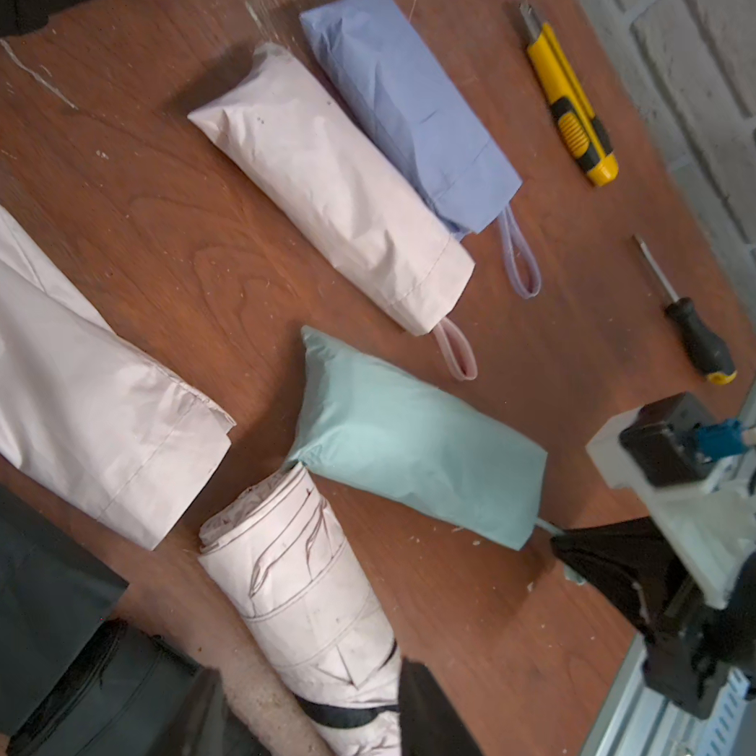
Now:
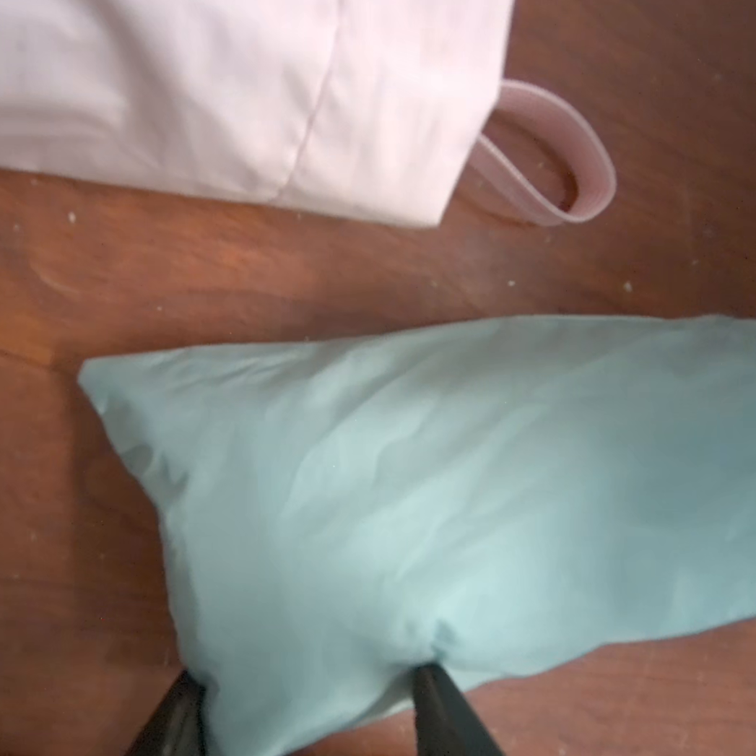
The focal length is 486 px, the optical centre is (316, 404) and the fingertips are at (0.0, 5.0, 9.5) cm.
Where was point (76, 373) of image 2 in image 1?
[299, 328]
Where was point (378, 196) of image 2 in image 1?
[413, 323]
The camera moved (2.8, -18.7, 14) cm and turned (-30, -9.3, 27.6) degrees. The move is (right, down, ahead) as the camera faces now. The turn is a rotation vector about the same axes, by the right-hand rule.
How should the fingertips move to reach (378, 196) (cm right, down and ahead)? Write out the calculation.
Same point in image 1: (413, 323)
Lens distortion: small
With the camera's turn undone = (413, 323) rotated by (30, 9.3, -27.6) degrees = (398, -77)
Parallax in y = -77 − 196 = -273 px
Pixels from centre = -77 − 404 = -481 px
Depth = (focal length × move down − pixels from centre × move ahead) ÷ parallax = (486 × (-18.7) − (-481) × 14) ÷ (-273) = (-9088.2 − (-6734)) ÷ (-273) = -2354.2 ÷ (-273) = 8.6 cm
Right of the camera ≈ 1.1 cm
Down from the camera ≈ -3.5 cm
Offset = (right, down, depth) − fingertips = (1.1, -3.5, 8.6) − (0.0, 5.0, 9.5) = (1.1, -8.5, -0.9) cm
If I closed now, would that point be between the fingertips? no
